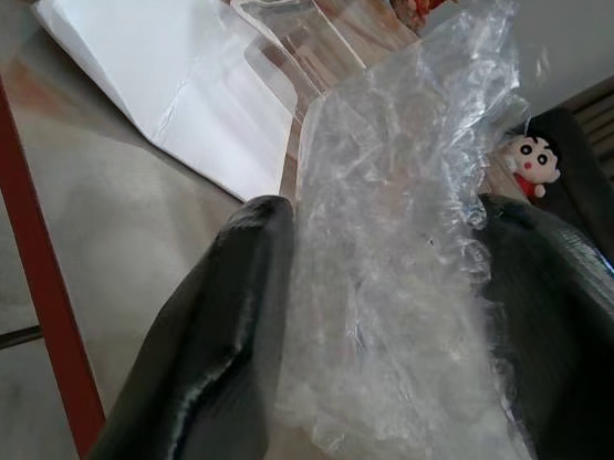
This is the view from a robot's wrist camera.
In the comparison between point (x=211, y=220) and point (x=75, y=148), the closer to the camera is point (x=75, y=148).
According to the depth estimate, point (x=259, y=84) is 7.8 in from the camera.
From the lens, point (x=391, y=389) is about 3.4 in away.
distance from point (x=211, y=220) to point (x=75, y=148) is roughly 1.6 in
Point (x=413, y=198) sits 3.7 in from the camera.
